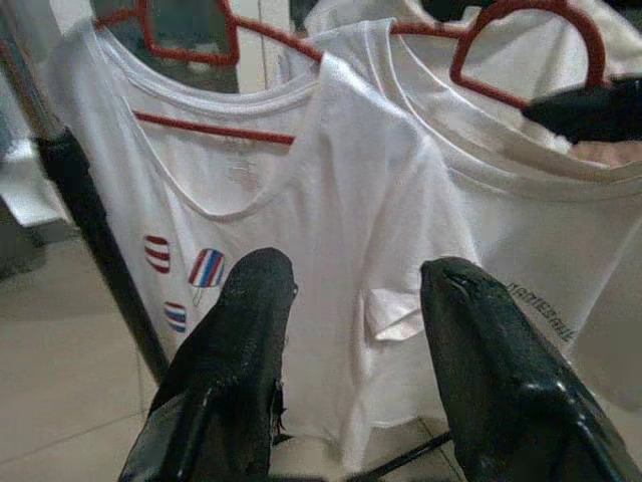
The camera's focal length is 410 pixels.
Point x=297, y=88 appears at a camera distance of 28.3 centimetres.
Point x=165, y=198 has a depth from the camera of 37.9 centimetres.
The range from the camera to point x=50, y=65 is 29.5 centimetres.
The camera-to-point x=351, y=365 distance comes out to 43.6 centimetres.
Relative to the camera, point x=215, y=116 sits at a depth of 31.8 centimetres.
